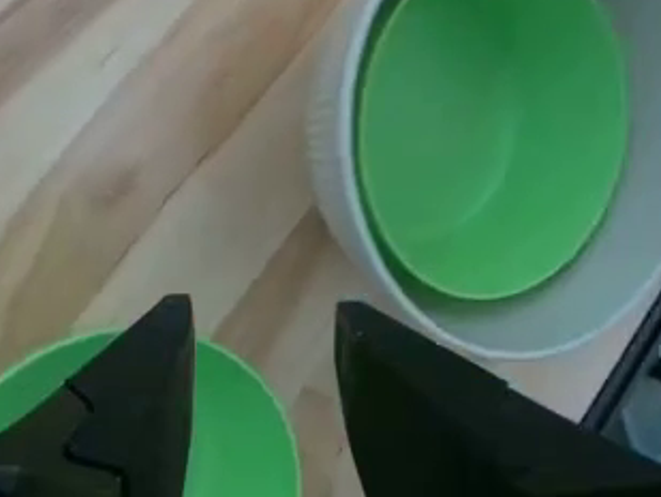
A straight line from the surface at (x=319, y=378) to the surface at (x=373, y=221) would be 8.5 cm long.
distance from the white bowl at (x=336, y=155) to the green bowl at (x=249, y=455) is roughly 10.7 cm
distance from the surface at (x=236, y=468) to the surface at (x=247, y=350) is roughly 4.4 cm
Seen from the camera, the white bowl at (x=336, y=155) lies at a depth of 19.8 cm.
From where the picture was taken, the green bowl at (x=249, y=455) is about 23.6 cm away.
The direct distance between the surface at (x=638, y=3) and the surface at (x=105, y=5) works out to 18.5 cm.
